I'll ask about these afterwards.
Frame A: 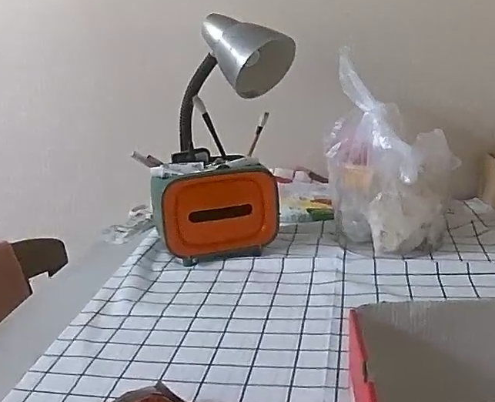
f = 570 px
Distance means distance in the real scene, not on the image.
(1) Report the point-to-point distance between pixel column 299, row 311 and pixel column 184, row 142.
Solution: approx 56.3 cm
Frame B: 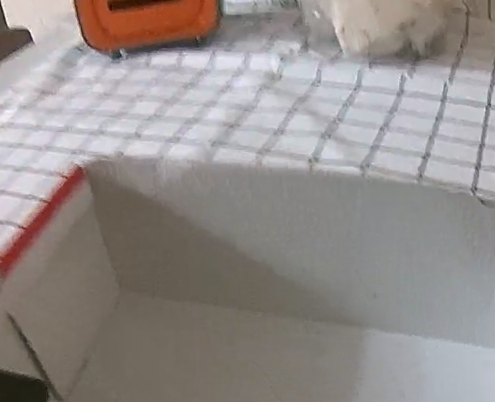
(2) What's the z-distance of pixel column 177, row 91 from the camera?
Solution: Around 65.1 cm.
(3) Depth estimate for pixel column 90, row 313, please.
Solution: About 36.0 cm.
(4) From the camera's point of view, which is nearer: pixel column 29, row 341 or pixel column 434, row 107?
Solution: Closer: pixel column 29, row 341
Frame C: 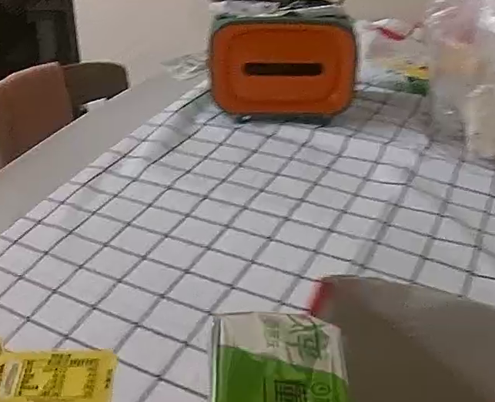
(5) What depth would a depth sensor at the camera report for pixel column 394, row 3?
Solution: The camera is 103.3 cm from pixel column 394, row 3.
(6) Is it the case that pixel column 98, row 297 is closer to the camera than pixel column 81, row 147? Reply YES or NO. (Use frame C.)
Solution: YES
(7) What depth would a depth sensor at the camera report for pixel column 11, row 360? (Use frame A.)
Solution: About 65.2 cm.
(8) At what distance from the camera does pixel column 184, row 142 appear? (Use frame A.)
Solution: Looks like 118.2 cm.
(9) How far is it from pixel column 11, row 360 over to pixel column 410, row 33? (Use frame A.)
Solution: roughly 101.7 cm
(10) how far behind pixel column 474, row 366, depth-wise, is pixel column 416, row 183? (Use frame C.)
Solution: Just about 30.8 cm.
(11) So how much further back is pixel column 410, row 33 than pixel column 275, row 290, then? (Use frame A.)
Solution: I'd say 39.9 cm.
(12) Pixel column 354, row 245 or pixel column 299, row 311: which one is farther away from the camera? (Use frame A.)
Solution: I'd go with pixel column 354, row 245.
